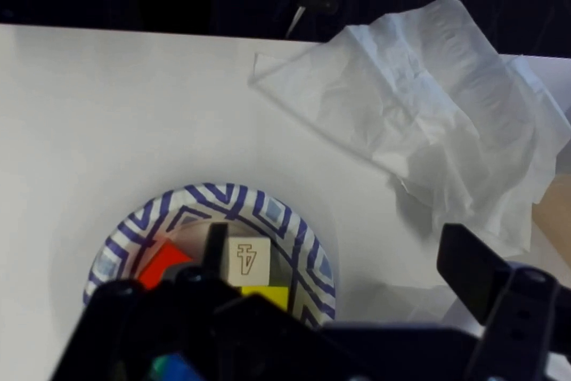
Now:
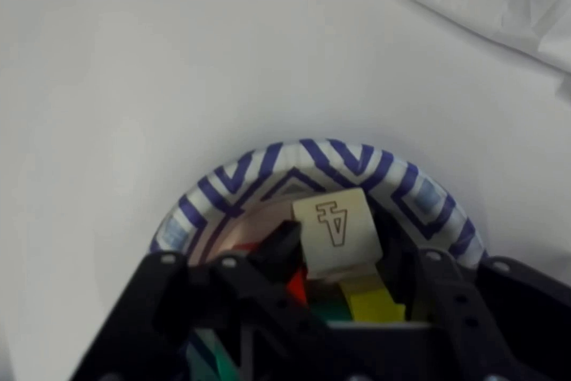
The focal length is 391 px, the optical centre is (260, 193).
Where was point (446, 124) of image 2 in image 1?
[317, 199]
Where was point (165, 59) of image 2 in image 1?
[125, 137]
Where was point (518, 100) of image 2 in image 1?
[362, 187]
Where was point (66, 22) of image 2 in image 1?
[50, 102]
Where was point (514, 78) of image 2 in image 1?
[361, 172]
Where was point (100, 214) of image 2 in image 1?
[61, 247]
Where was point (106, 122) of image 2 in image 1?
[74, 178]
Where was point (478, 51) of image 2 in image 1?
[339, 153]
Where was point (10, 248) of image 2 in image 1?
out of view
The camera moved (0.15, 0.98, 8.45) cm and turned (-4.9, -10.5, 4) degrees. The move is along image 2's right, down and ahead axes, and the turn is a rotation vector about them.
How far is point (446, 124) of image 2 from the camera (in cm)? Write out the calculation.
Match in image 1: (317, 199)
Lens distortion: small
With the camera's turn undone = (317, 199) rotated by (4.9, 10.5, -4) degrees = (392, 158)
Shift in x = 392 − 446 = -54 px
Pixels from centre = 392 − 260 = 132 px
Depth = (focal length × move right − pixels from centre × move ahead) / shift = (391 × 0.15 − 132 × 8.45) / (-54) = (58.65 − 1115.4) / (-54) = -1056.75 / (-54) = 19.6 cm
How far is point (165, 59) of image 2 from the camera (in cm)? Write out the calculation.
Match in image 1: (125, 137)
Lens distortion: small
With the camera's turn undone = (125, 137) rotated by (4.9, 10.5, -4) degrees = (195, 113)
Shift in y = 113 − 59 = 54 px
Pixels from centre = 113 − 193 = -80 px
Depth = (focal length × move down − pixels from centre × move ahead) / shift = (391 × 0.98 − (-80) × 8.45) / 54 = (383.18 − (-676)) / 54 = 1059.18 / 54 = 19.6 cm
